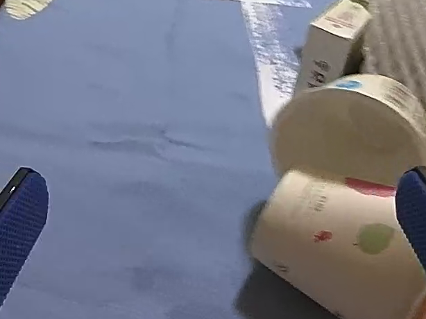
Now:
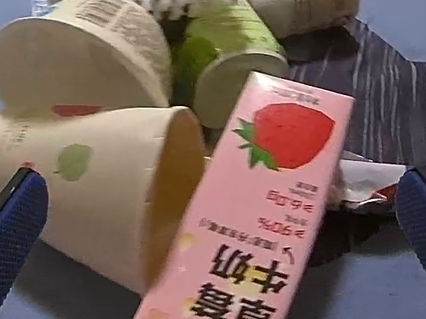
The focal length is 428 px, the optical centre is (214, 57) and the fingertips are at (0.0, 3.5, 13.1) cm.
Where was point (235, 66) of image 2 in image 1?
out of view
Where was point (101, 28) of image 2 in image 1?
[406, 114]
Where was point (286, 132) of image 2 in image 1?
out of view
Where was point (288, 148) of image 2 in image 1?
out of view
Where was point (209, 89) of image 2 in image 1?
out of view
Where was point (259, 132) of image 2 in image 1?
out of view
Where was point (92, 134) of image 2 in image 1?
[390, 214]
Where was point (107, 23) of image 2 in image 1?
[407, 109]
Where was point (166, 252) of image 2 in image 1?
out of view
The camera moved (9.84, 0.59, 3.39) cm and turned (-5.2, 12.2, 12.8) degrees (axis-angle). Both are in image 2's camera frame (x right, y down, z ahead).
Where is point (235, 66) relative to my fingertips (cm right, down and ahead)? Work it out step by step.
Match in image 1: out of view, so can't triangulate
Estimated depth: about 20.7 cm
Right of the camera = (x - centre x) * depth / focal length = (235 - 214) * 20.7 / 428 = 1.0 cm
Down from the camera = (y - centre y) * depth / focal length = (66 - 57) * 20.7 / 428 = 0.4 cm
From the fingertips = (right, down, depth) - fingertips = (1.0, 0.4, 20.7) - (0.0, 3.5, 13.1) = (1.0, -3.1, 7.6) cm
Between the fingers? no
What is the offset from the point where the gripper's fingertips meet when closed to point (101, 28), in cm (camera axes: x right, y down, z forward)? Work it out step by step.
Match in image 1: (406, 114)
Lens distortion: too large to triangulate
Estimated depth: about 16.3 cm
Right of the camera = (x - centre x) * depth / focal length = (101 - 214) * 16.3 / 428 = -4.3 cm
Down from the camera = (y - centre y) * depth / focal length = (28 - 57) * 16.3 / 428 = -1.1 cm
From the fingertips = (right, down, depth) - fingertips = (-4.3, -1.1, 16.3) - (0.0, 3.5, 13.1) = (-4.3, -4.6, 3.2) cm
Between the fingers? no
